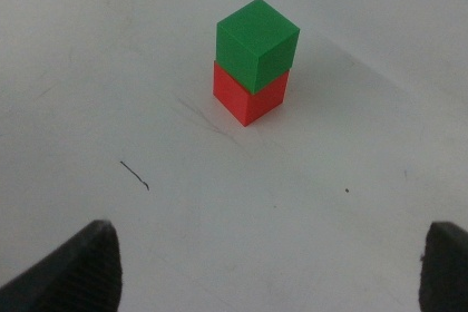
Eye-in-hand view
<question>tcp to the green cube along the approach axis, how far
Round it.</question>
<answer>31 cm</answer>
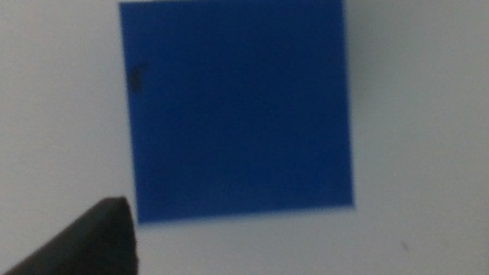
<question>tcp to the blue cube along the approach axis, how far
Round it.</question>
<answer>3 cm</answer>
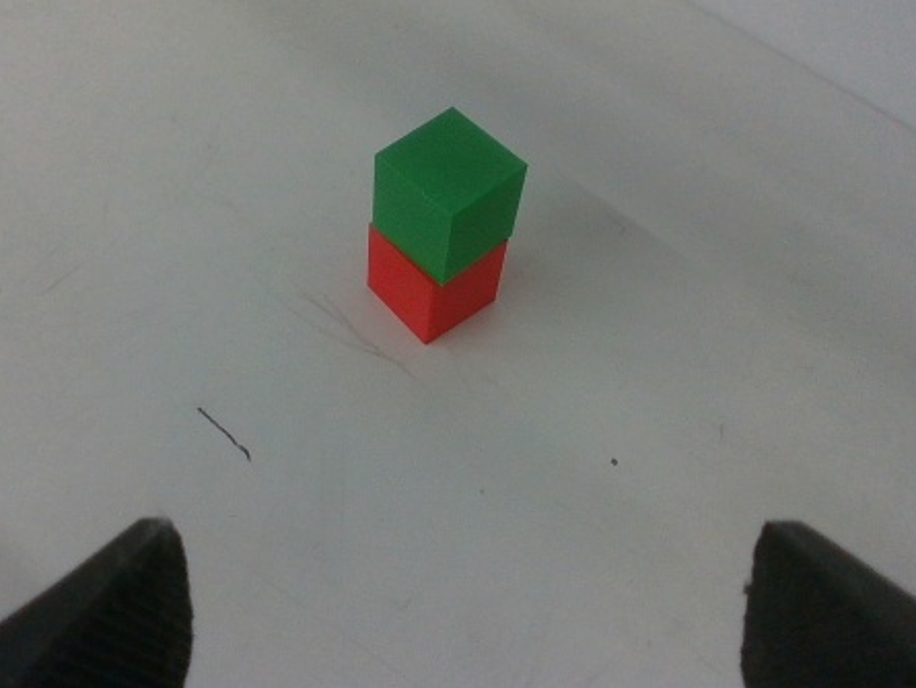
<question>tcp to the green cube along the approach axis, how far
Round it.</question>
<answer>31 cm</answer>
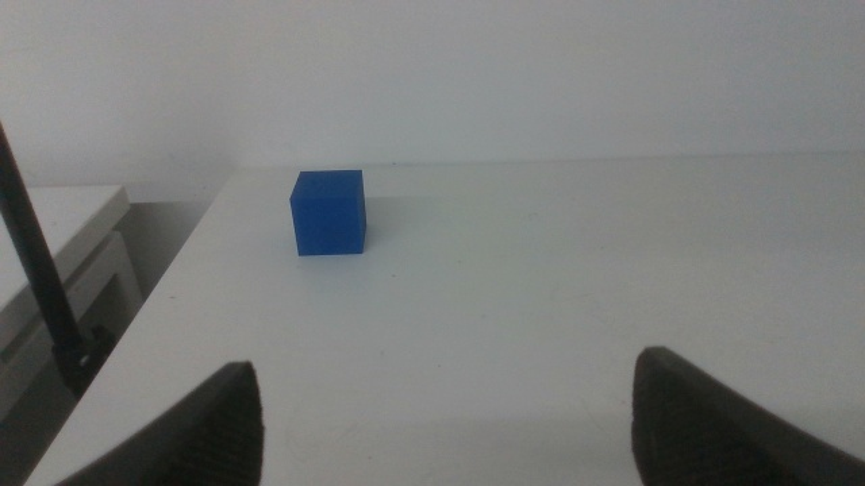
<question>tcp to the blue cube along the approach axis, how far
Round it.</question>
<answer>35 cm</answer>
